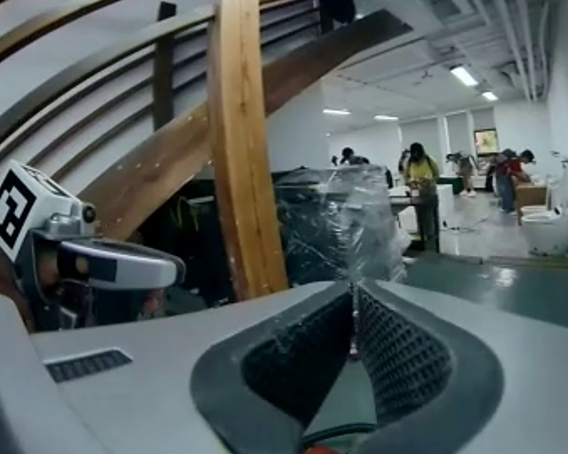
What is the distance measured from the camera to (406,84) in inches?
120.98

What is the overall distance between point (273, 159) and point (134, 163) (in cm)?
205.7

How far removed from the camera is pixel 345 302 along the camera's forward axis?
4.33 inches

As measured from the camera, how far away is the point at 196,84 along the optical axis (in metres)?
2.047

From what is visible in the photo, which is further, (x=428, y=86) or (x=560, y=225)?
(x=428, y=86)

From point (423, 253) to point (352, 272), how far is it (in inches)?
75.59

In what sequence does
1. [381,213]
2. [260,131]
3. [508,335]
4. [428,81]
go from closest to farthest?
[508,335], [260,131], [381,213], [428,81]

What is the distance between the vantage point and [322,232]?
1406 millimetres

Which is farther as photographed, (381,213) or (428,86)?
(428,86)

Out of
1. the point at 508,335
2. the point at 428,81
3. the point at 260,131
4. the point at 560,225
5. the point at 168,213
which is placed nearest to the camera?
the point at 508,335

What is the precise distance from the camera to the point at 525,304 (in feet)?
4.677

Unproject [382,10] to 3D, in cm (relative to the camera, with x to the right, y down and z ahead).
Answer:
(72.3, -173.2, 144.3)

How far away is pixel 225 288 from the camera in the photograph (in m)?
1.539

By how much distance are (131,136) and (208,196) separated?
110.4cm

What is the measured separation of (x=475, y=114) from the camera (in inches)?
126.16

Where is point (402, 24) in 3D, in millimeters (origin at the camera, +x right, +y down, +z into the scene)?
(1015, -1828, 1631)

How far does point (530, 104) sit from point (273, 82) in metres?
4.405

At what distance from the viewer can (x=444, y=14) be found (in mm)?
1489

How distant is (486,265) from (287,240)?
85.60 inches

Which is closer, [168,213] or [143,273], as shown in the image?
[143,273]

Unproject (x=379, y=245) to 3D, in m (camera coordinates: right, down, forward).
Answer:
(0.569, 0.130, 1.497)

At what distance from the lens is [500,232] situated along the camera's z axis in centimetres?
292.4

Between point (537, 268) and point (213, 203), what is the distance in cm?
289.9
